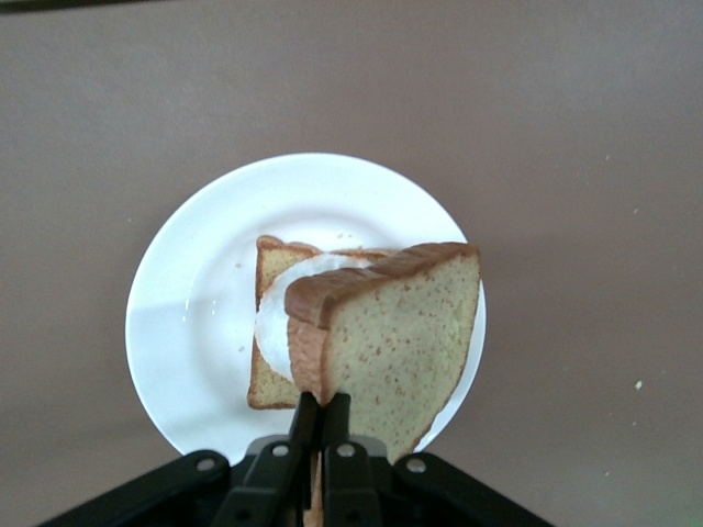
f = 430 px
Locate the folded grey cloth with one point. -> This photo doesn't show any folded grey cloth.
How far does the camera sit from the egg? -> approx. 0.235m
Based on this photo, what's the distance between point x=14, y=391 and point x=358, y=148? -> approx. 0.272m
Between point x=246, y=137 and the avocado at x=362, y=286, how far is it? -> I can't answer that: there isn't an avocado in the photo.
